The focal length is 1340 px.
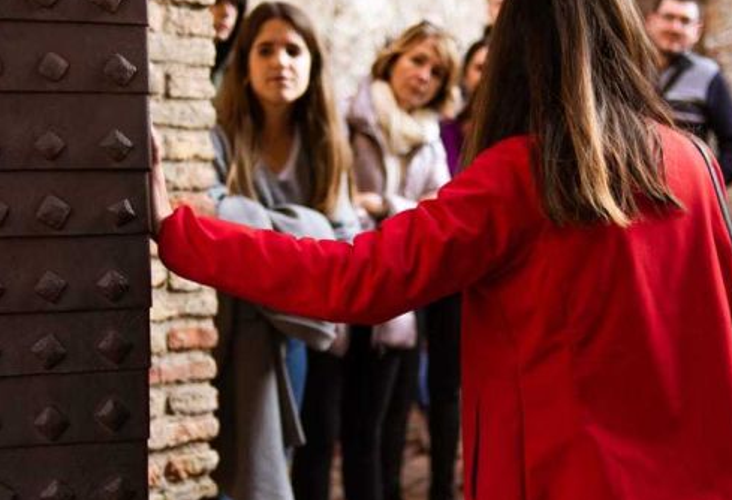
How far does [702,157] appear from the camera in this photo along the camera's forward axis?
7.10ft

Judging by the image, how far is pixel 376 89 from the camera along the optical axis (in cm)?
507

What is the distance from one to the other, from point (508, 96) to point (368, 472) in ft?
9.01

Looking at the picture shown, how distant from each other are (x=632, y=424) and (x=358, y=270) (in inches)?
18.7

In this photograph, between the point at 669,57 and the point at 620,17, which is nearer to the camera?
the point at 620,17

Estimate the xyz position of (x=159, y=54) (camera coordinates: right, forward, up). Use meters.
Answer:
(-0.52, 3.43, 0.49)

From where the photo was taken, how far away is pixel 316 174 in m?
4.11

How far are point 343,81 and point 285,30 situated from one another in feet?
7.89

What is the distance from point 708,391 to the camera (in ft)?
6.67

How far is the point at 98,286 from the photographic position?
1995 millimetres

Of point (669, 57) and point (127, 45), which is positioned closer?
point (127, 45)

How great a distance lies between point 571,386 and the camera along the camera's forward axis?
1.98 m

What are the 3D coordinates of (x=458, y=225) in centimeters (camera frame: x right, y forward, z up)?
(14, 200, 4)

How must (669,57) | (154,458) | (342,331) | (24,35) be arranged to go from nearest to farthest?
(24,35) < (154,458) < (342,331) < (669,57)

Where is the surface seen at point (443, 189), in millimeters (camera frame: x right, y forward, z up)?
(119, 2043, 93)

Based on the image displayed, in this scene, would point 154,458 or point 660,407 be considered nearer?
point 660,407

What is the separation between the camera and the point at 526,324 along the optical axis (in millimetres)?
2028

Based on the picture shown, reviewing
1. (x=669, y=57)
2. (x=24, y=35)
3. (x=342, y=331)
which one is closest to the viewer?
(x=24, y=35)

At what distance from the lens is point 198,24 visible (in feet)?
11.7

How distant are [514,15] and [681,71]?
3665mm

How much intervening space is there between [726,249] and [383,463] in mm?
3106

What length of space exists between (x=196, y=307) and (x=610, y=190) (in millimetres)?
1814

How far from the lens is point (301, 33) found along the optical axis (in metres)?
3.98
